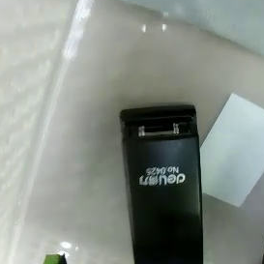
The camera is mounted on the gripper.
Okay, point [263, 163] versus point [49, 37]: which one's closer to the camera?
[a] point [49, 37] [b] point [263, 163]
a
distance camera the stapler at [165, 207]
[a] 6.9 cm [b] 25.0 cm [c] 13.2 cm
c
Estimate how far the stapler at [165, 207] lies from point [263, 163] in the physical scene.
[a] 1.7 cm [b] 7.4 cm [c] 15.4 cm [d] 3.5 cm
b
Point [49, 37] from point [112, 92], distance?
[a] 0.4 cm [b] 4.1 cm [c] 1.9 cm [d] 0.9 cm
b
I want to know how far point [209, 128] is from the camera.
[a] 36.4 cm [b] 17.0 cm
b
